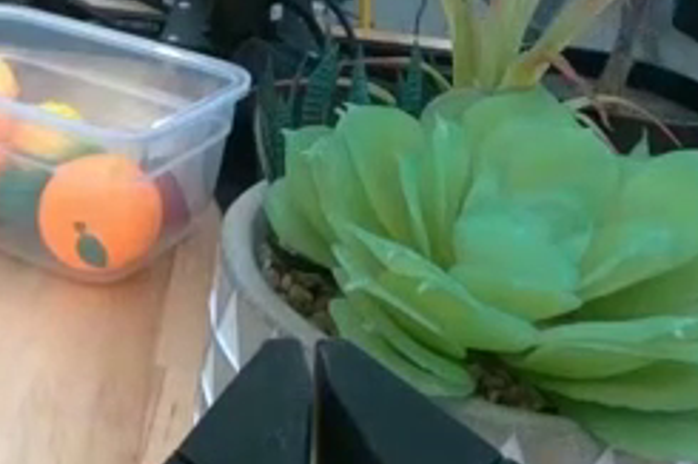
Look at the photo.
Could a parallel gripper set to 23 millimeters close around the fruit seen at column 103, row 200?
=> no
